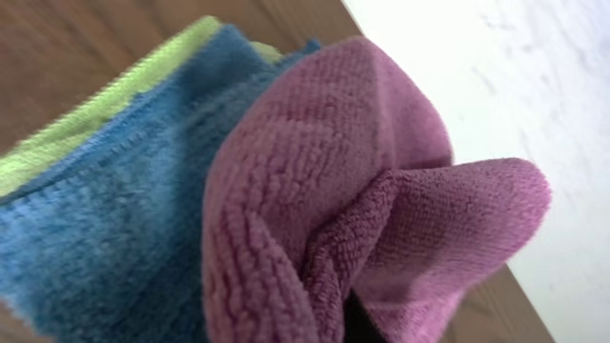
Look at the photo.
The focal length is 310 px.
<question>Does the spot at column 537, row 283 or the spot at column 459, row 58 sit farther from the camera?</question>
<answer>The spot at column 537, row 283</answer>
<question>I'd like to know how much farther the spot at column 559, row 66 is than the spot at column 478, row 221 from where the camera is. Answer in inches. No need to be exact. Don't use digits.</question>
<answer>Five inches</answer>
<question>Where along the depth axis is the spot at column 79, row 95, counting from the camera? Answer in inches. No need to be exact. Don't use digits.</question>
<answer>Five inches</answer>
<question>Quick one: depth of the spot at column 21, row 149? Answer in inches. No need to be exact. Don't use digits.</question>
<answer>Four inches</answer>
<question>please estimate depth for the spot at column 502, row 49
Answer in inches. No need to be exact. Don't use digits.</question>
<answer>Nine inches</answer>
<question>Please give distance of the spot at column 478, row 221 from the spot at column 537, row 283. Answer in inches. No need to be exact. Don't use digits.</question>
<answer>Fifteen inches</answer>
